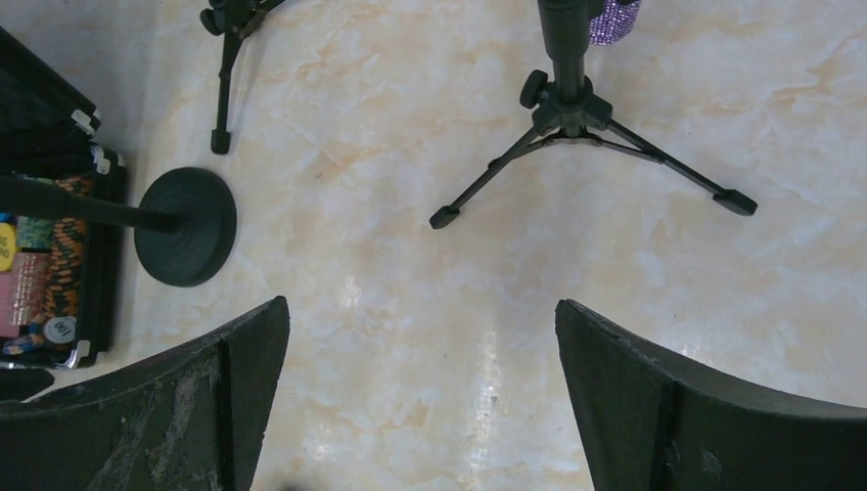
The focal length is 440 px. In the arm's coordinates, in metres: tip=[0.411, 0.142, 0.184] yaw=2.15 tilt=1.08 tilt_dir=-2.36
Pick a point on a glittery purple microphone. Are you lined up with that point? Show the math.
Glittery purple microphone: pixel (612, 25)
Spot straight below the gripper: (507, 318)
Gap right in the image ~ 0.075 m
Gap up in the image ~ 0.165 m
Image right, in the arm's axes = (cos(yaw), sin(yaw)) = (cos(2.15), sin(2.15)) = (-0.547, 0.837)
Image up, in the arm's axes = (-sin(yaw), cos(yaw)) = (-0.837, -0.547)
Move = gap right * image right + gap up * image up = 0.075 * (-0.547, 0.837) + 0.165 * (-0.837, -0.547) = (-0.179, -0.027) m
New position = tip + move = (0.411, 0.142) + (-0.179, -0.027) = (0.232, 0.115) m
Length of the move = sqrt((-0.179)**2 + (-0.027)**2) = 0.181 m
Lined up (within 0.02 m)? 0.181 >= 0.02, so no
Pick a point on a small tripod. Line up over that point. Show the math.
Small tripod: pixel (573, 109)
Spot straight below the gripper: (507, 318)
Gap right in the image ~ 0.050 m
Gap up in the image ~ 0.108 m
Image right, in the arm's axes = (cos(yaw), sin(yaw)) = (cos(2.15), sin(2.15)) = (-0.547, 0.837)
Image up, in the arm's axes = (-sin(yaw), cos(yaw)) = (-0.837, -0.547)
Move = gap right * image right + gap up * image up = 0.050 * (-0.547, 0.837) + 0.108 * (-0.837, -0.547) = (-0.118, -0.017) m
New position = tip + move = (0.411, 0.142) + (-0.118, -0.017) = (0.293, 0.125) m
Length of the move = sqrt((-0.118)**2 + (-0.017)**2) = 0.119 m
Lined up already (within 0.02 m)? 0.119 >= 0.02, so no
